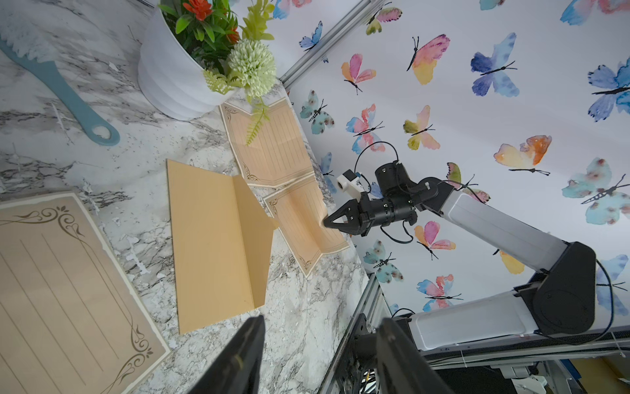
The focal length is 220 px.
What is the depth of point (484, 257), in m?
0.657
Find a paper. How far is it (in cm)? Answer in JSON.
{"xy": [82, 341], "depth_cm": 19.4}
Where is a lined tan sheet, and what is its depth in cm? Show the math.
Location: (296, 206)
Opposite edges: (288, 186), (323, 254)
Size in pixels = sqrt((323 - 288)**2 + (254 - 186)**2) = 76 px
Physical size ~ 17.3 cm
Depth = focal length * physical size / size in pixels = 220 * 17.3 / 76 = 50.1 cm
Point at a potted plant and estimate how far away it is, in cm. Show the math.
Location: (198, 59)
Opposite edges: (138, 70), (275, 70)
Size in pixels = 275 - 138 = 137 px
Physical size ~ 19.4 cm
Depth = focal length * physical size / size in pixels = 220 * 19.4 / 137 = 31.2 cm
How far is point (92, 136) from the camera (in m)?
0.257
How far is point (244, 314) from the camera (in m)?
0.335
